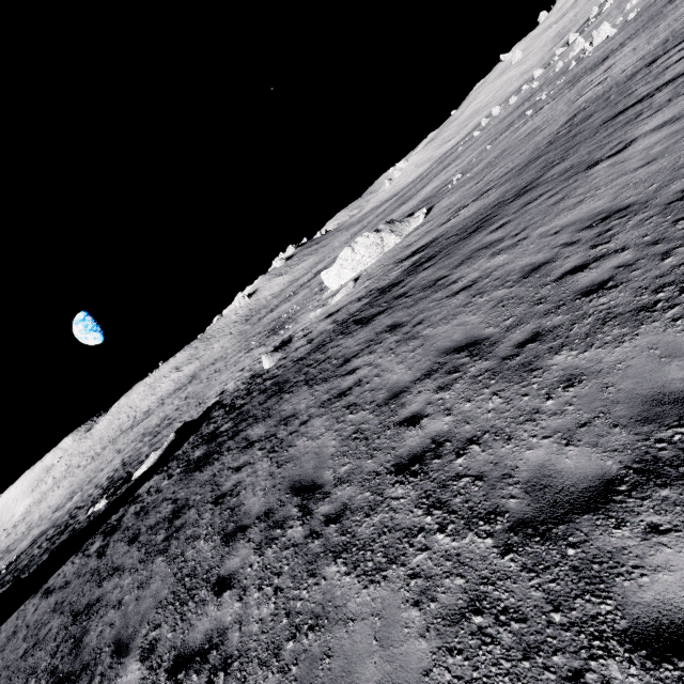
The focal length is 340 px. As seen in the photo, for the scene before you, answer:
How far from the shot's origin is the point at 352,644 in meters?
3.38

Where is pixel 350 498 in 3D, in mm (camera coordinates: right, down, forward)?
(124, 2427, 5301)

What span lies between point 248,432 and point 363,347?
4.95 metres

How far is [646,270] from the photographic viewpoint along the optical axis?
4992 millimetres

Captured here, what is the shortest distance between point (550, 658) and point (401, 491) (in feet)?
7.92

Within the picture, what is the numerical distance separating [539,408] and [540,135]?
73.6ft

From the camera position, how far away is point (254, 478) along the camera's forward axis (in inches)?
326

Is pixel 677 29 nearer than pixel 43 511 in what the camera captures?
Yes

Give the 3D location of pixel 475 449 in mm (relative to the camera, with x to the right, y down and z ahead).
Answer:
(1731, 1397, 4449)

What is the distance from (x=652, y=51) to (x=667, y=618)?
2417 cm

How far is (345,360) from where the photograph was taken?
11.2 metres

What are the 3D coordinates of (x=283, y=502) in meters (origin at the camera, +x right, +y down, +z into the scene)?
(-1.10, 3.05, 6.48)

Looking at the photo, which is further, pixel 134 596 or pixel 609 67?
pixel 609 67

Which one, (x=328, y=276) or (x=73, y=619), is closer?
(x=73, y=619)

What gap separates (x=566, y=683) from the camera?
2.25 m

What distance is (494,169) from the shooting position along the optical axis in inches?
884

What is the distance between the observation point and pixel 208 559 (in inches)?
257

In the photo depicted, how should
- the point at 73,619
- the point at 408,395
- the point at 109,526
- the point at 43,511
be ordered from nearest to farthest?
the point at 408,395
the point at 73,619
the point at 109,526
the point at 43,511

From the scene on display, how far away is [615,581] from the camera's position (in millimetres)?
2500

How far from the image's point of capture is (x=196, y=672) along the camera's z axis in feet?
14.4

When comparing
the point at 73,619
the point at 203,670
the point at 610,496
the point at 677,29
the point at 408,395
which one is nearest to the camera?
the point at 610,496

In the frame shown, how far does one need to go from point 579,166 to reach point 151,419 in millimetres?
55064

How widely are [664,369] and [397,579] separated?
3.56m
